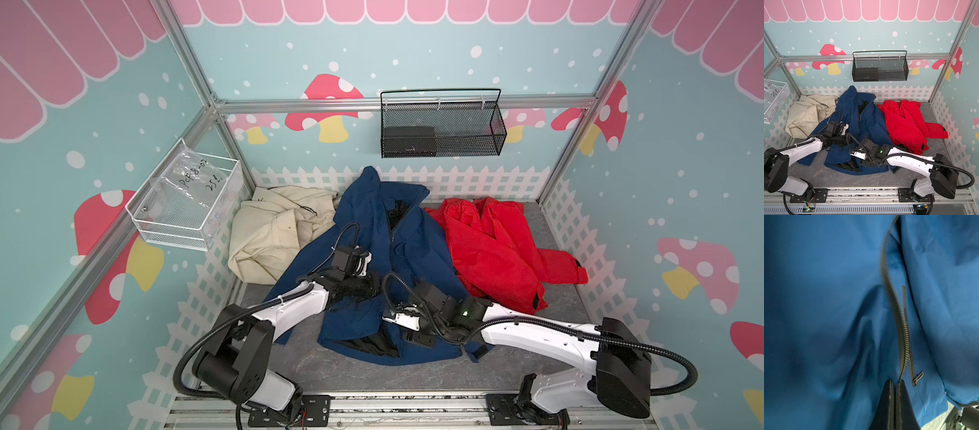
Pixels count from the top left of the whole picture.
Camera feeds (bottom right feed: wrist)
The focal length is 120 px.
Please compare the spot at pixel (965, 324) and the spot at pixel (922, 257) and say which is nearer to the camera.
spot at pixel (922, 257)
Please compare the spot at pixel (957, 332) and the spot at pixel (939, 227) and say which is nearer to the camera.
spot at pixel (939, 227)
Please compare the spot at pixel (977, 359) and the spot at pixel (876, 419) and say which is nearer to the camera.
spot at pixel (876, 419)
For this image, determine the depth of the spot at pixel (949, 280). I need it in centimeters. Leave out the unit.
14.9
Compute the norm of the vector from the spot at pixel (949, 280) to the spot at pixel (922, 257). I need it in centimeters. Leave out the unit.
4.9
